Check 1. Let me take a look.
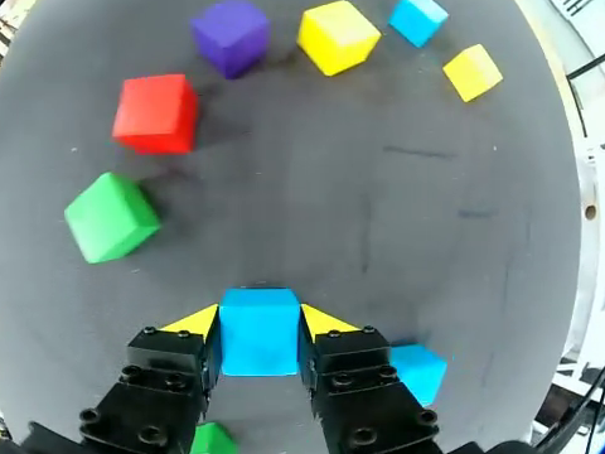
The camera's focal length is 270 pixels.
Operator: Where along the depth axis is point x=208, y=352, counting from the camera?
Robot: ~7.7 cm
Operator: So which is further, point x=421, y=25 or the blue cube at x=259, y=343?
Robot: Point x=421, y=25
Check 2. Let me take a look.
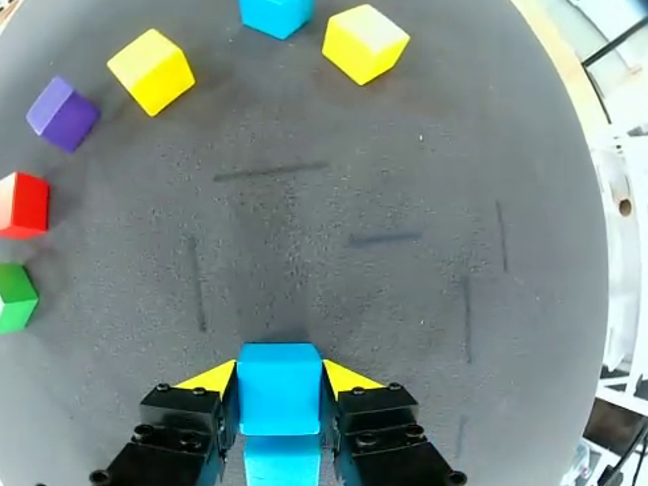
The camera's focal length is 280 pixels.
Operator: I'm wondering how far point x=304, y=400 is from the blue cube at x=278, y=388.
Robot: ~1.0 cm
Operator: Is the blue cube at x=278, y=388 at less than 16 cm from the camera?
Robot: Yep
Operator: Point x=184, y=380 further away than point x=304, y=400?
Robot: Yep
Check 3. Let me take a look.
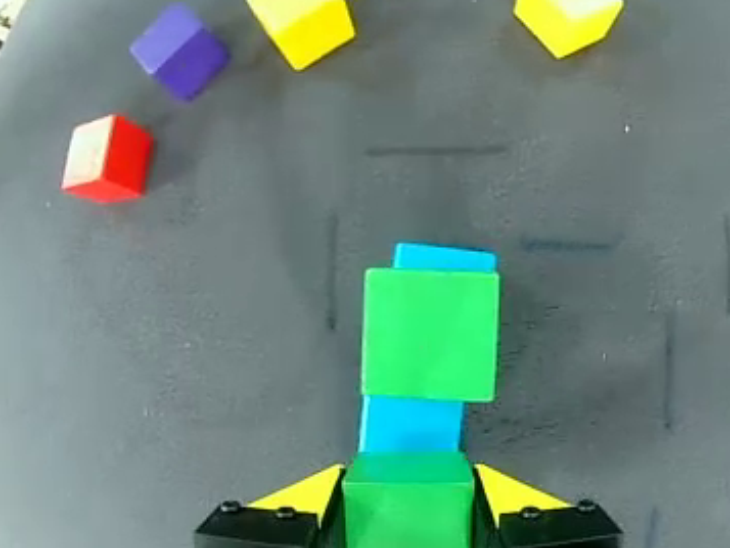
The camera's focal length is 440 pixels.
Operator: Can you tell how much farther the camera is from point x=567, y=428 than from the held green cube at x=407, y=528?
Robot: ~5.3 cm
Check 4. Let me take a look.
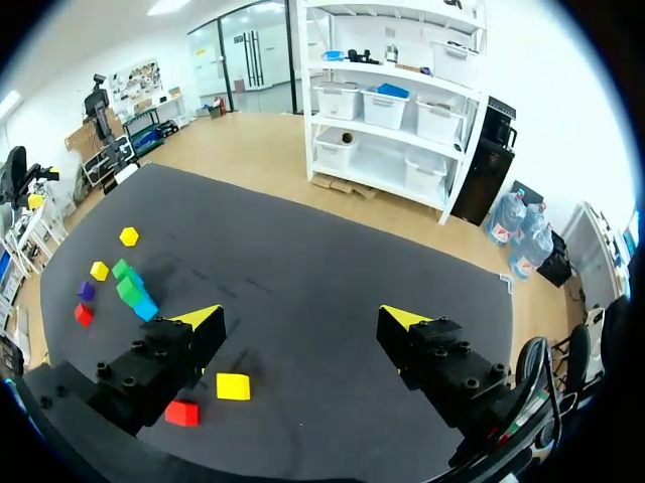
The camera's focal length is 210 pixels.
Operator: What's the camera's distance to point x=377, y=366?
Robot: ~20.8 cm
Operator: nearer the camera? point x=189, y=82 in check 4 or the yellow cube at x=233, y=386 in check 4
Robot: The yellow cube at x=233, y=386 in check 4
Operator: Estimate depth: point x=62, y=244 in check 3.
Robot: ~19.2 cm
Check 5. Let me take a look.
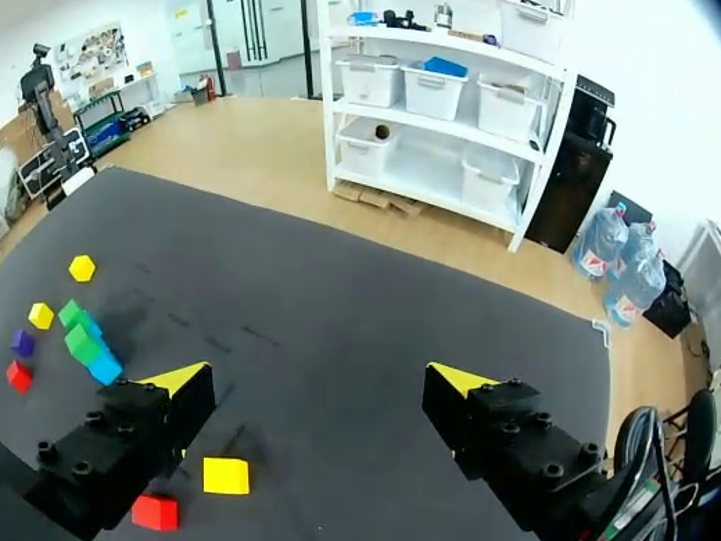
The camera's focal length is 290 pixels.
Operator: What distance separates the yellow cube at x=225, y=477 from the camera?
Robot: ~16.4 cm
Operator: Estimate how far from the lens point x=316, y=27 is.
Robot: ~242.7 cm
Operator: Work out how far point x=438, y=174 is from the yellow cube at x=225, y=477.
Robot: ~171.0 cm
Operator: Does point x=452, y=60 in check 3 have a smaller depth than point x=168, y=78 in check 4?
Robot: Yep
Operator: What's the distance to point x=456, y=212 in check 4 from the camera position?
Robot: ~139.7 cm
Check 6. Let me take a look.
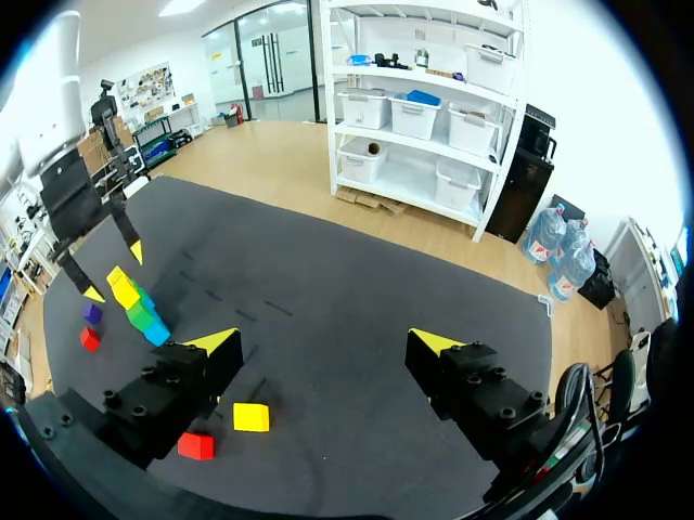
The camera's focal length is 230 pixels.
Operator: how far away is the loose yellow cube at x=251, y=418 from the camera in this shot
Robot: ~17.0 cm
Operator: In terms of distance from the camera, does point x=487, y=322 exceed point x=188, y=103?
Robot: Nope
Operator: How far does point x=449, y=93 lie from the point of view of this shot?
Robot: ~114.9 cm
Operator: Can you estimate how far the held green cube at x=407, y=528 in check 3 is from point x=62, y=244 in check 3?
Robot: ~21.7 cm
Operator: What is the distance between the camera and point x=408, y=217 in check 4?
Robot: ~142.4 cm
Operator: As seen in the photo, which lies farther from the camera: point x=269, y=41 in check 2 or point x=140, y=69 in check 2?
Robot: Point x=269, y=41 in check 2
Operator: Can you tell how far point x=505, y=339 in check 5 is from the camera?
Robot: ~29.4 cm
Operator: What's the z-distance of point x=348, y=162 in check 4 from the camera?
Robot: ~153.7 cm
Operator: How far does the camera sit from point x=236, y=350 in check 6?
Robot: ~9.6 cm
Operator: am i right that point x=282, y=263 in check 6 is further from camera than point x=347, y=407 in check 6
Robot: Yep
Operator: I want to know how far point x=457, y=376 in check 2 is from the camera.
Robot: ~12.8 cm
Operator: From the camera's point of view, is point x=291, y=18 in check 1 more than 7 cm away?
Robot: Yep
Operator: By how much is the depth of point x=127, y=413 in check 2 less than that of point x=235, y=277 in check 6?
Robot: 22.9 cm
